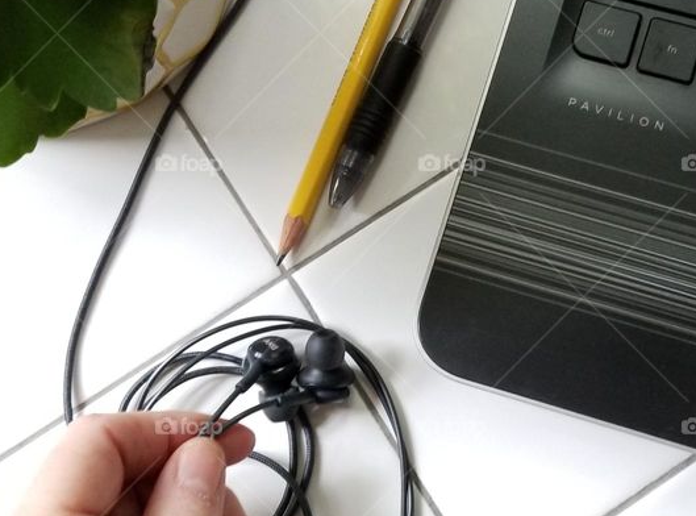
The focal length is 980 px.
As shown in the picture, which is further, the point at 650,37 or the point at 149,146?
the point at 149,146

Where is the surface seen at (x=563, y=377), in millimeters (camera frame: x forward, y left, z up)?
(412, -91, -50)

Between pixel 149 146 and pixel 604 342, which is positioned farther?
pixel 149 146

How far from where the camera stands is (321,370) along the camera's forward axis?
18.2 inches

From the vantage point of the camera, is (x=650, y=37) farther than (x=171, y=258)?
No

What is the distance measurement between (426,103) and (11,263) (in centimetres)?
22

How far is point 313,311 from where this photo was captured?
1.62 feet

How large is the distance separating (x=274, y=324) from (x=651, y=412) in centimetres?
19

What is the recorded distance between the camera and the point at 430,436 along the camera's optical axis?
476 millimetres

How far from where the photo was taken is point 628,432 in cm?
43

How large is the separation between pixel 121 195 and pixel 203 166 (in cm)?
4

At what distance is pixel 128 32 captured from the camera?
30 cm

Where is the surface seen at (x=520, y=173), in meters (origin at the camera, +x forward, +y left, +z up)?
(0.42, -0.07, 0.04)

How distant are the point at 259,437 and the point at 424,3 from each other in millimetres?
231

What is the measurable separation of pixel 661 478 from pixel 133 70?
12.2 inches

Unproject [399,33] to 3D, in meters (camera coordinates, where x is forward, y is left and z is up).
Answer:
(0.49, -0.03, 0.11)

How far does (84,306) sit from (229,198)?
0.29ft

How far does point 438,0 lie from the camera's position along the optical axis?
49cm

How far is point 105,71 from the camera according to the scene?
12.0 inches

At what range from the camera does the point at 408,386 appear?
48 centimetres

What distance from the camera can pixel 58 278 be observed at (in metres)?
0.50
